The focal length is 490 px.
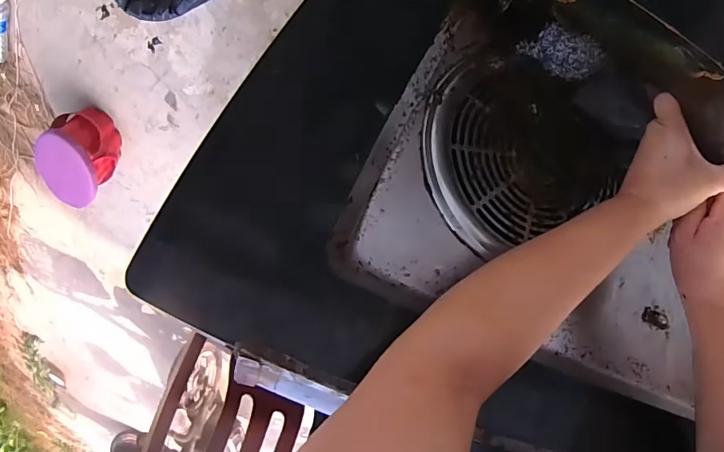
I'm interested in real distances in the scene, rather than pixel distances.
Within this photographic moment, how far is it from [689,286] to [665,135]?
125 mm

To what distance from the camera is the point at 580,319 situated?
0.42 meters

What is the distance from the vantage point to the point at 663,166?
1.038ft

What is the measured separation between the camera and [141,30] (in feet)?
3.45

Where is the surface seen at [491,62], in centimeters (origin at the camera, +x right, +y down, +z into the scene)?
(12.0, -16.1, 45.3)

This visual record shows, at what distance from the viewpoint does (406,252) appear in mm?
397

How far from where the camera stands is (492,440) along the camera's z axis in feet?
1.03

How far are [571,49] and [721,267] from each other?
0.807ft

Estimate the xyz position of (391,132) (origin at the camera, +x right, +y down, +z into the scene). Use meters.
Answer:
(0.023, -0.078, 0.409)

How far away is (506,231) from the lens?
1.373 feet

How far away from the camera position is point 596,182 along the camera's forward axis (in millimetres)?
446

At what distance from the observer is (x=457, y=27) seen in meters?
0.45

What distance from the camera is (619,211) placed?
318 mm

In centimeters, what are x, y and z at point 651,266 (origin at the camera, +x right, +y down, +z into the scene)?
(29.6, 4.0, 44.5)
